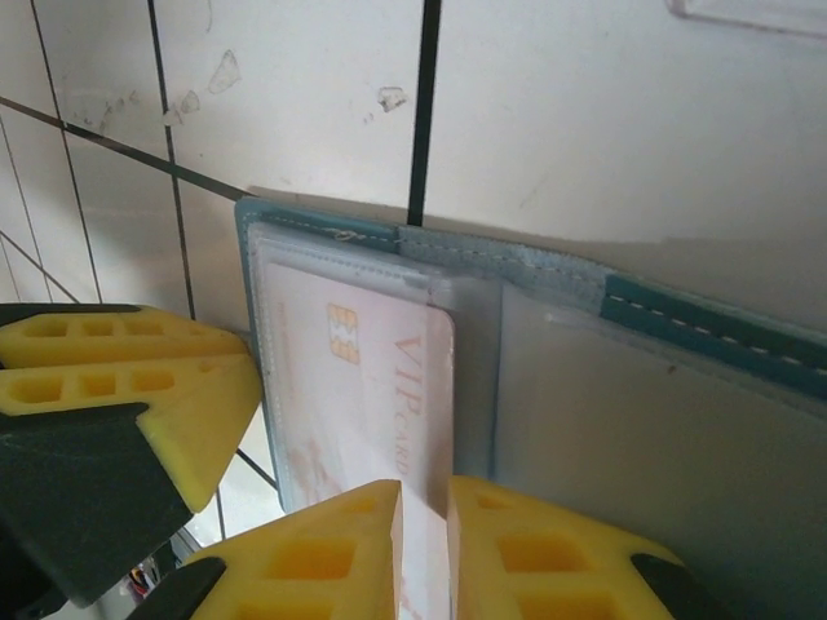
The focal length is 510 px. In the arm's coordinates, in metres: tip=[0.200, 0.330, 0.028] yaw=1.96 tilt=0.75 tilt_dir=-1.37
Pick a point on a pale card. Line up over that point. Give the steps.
Pale card: pixel (376, 389)
Going straight down, the gripper lands at: (446, 487)
Gap right in the image: about -0.018 m
Gap up in the image: about 0.015 m
Image right, in the arm's axes = (cos(yaw), sin(yaw)) = (cos(1.96), sin(1.96)) = (-0.379, 0.925)
Image up, in the arm's axes = (-sin(yaw), cos(yaw)) = (-0.925, -0.379)
Move = gap right * image right + gap up * image up = -0.018 * (-0.379, 0.925) + 0.015 * (-0.925, -0.379) = (-0.007, -0.022) m
Target = tip + move = (0.200, 0.330) + (-0.007, -0.022) = (0.193, 0.308) m
Distance to move = sqrt((-0.007)^2 + (-0.022)^2) = 0.023 m
Lined up before moving (within 0.02 m)? 0.023 >= 0.02, so no
